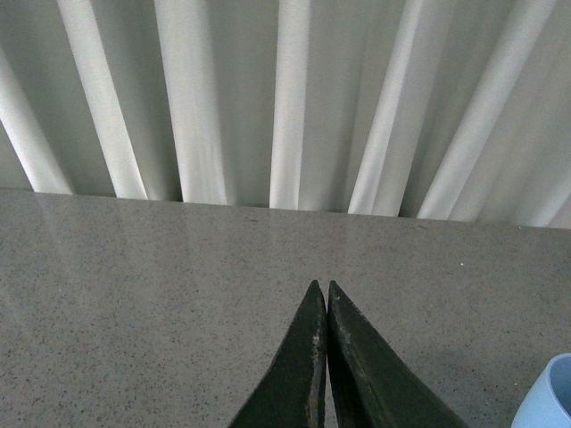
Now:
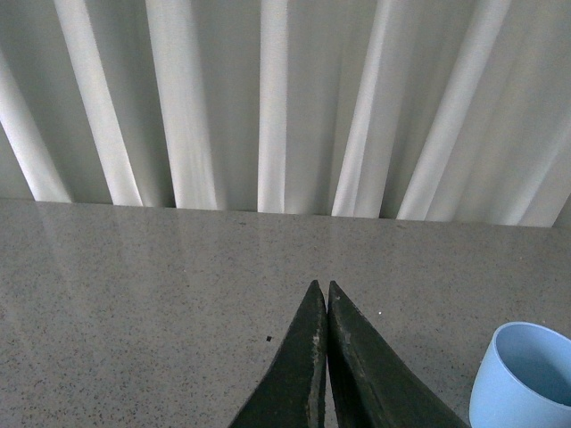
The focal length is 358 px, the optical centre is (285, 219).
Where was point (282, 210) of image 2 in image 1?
[296, 206]
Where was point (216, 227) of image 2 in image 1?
[226, 225]
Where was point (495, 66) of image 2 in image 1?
[539, 54]
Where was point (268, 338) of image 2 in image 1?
hidden
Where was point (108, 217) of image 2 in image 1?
[111, 211]
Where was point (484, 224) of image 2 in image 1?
[511, 225]
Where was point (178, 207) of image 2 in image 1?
[186, 201]
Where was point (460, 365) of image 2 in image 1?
[494, 387]
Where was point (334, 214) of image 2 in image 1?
[350, 211]
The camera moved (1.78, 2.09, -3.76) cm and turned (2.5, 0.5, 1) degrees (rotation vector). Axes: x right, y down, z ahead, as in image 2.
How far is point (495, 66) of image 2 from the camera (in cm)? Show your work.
Match in image 1: (539, 54)
Lens distortion: small
With the camera's turn undone = (539, 54) rotated by (-2.5, -0.5, -1) degrees = (527, 69)
Parallax in x = 527 − 495 = 32 px
Pixels from centre = 527 − 285 = 242 px
Depth = (focal length × move right − pixels from centre × move ahead) ÷ parallax = (358 × 1.78 − 242 × (-3.76)) ÷ 32 = (637.24 − (-909.92)) ÷ 32 = 1547.16 ÷ 32 = 48.3 cm
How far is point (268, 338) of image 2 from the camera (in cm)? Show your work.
Match in image 1: hidden, so can't triangulate
Depth ≈ 40.7 cm
